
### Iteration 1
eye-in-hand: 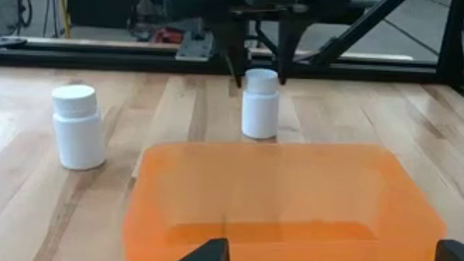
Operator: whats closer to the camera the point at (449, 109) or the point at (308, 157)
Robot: the point at (308, 157)

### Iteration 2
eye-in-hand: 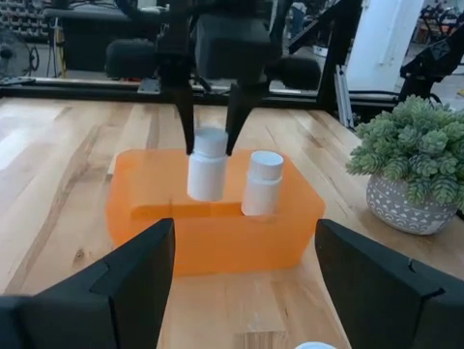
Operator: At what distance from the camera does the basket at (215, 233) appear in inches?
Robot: approx. 10.2 inches
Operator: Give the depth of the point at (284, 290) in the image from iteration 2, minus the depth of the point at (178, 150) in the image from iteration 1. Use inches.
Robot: -2.6 inches

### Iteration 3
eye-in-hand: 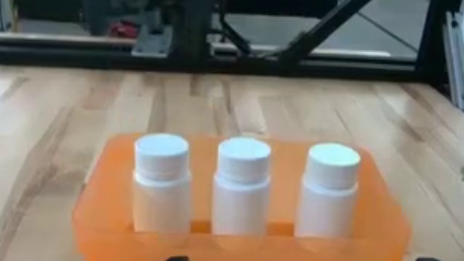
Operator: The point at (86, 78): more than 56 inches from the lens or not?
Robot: no
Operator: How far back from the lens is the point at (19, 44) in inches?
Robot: approx. 28.6 inches
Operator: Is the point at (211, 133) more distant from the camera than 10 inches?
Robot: yes
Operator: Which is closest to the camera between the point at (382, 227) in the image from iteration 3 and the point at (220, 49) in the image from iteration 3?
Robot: the point at (382, 227) in the image from iteration 3
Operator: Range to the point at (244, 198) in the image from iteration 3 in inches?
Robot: approx. 12.1 inches

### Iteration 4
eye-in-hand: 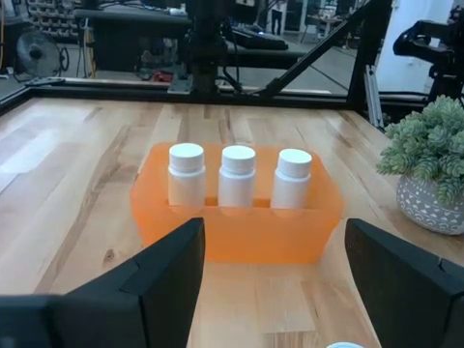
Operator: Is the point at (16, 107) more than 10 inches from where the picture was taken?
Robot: yes
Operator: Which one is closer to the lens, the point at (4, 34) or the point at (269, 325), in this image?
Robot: the point at (269, 325)
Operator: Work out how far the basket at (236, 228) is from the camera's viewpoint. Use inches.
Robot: approx. 10.5 inches
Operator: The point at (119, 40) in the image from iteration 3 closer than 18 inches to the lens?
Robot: no

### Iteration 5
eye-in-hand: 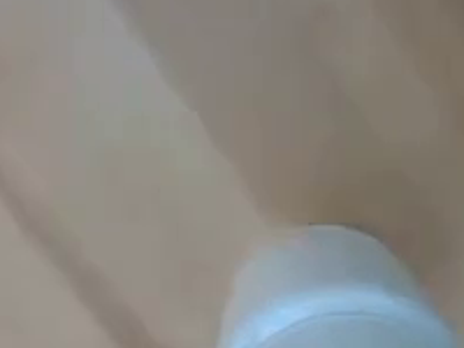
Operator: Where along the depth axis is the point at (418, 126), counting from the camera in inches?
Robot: approx. 6.6 inches
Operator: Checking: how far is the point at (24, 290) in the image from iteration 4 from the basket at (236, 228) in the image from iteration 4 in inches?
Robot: approx. 7.3 inches
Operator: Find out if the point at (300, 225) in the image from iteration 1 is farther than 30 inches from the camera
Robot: no

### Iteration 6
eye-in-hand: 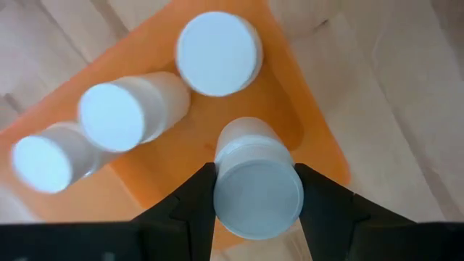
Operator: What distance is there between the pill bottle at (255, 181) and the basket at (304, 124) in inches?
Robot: approx. 4.1 inches
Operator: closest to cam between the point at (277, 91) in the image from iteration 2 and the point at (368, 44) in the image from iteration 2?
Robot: the point at (277, 91) in the image from iteration 2
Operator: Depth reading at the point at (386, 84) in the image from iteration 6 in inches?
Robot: approx. 6.5 inches
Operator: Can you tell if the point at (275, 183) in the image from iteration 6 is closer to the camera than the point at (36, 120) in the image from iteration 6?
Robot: yes
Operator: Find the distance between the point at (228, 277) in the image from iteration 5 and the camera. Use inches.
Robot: approx. 6.8 inches
